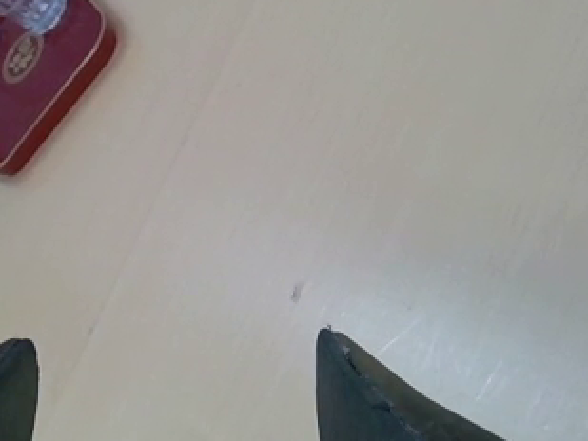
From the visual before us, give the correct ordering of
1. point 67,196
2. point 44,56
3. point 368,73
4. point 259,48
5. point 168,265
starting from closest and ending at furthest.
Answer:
1. point 368,73
2. point 168,265
3. point 259,48
4. point 67,196
5. point 44,56

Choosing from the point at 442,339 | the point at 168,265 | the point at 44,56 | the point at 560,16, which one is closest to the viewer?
the point at 442,339

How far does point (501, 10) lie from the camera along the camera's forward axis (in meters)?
0.403

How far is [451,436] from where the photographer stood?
93mm

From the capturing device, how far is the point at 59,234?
541 mm

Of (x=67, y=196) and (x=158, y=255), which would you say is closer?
(x=158, y=255)

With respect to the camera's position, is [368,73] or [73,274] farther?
[73,274]

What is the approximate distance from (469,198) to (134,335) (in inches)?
8.60

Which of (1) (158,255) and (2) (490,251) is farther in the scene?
(1) (158,255)

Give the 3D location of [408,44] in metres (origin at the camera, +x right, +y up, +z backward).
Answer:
(0.061, 0.096, -0.428)

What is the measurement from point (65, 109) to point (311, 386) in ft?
1.096

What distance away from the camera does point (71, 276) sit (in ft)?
1.694

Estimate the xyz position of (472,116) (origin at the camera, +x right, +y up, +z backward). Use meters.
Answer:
(0.087, 0.051, -0.388)

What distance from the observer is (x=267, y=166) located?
0.452m

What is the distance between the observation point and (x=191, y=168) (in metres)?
0.488

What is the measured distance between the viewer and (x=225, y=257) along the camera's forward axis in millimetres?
443

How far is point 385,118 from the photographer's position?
416 mm

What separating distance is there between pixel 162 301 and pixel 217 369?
0.067 m

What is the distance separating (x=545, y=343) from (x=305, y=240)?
5.48 inches

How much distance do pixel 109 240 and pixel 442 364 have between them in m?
0.257

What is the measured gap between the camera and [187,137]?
0.502 meters

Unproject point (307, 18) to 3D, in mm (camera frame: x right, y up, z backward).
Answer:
(7, 127, -482)

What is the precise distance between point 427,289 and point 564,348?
6.8cm
